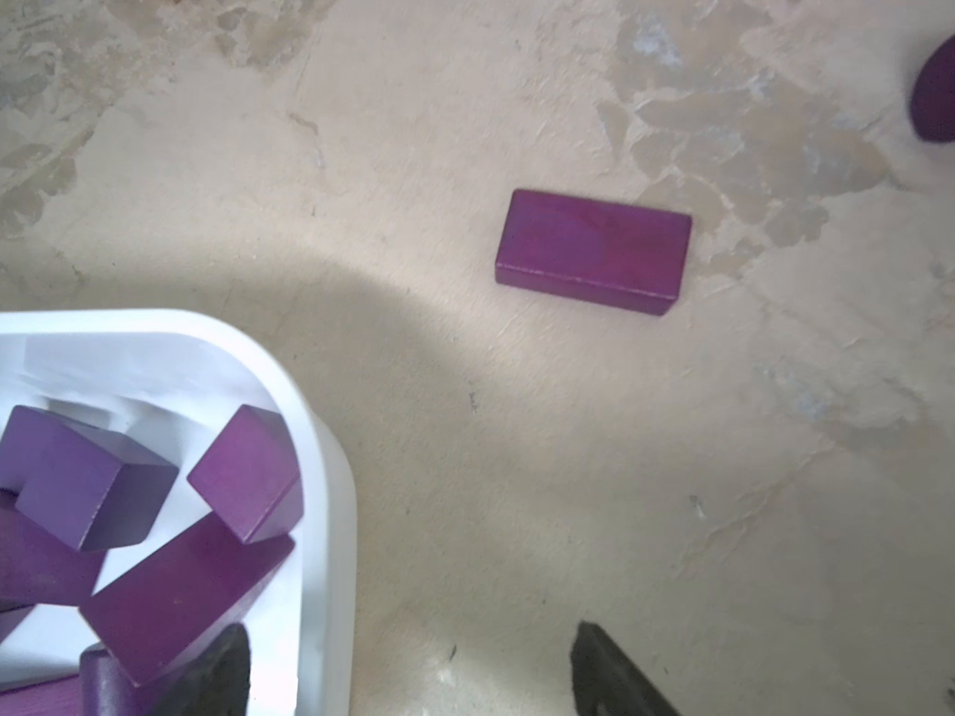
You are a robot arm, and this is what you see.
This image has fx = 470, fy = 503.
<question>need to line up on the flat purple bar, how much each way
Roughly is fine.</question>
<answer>60 millimetres to the right / 58 millimetres up</answer>
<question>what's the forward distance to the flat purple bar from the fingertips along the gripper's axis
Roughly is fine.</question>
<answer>around 98 millimetres</answer>
